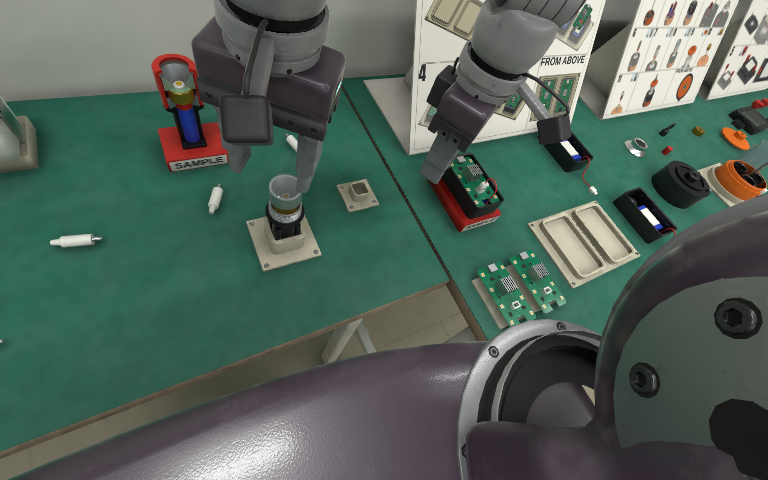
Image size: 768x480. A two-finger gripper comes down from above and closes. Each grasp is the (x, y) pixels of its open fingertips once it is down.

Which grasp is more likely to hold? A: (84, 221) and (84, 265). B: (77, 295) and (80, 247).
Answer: A

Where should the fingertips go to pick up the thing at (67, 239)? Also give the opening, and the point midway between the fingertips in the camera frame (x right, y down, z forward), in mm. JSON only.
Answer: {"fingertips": [[78, 231], [78, 256]], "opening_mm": 33, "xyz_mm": [-340, 4, 398]}

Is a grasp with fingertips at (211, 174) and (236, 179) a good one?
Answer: No

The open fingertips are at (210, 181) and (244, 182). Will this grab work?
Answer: No

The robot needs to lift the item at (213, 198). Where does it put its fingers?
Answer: [[202, 198], [229, 202]]

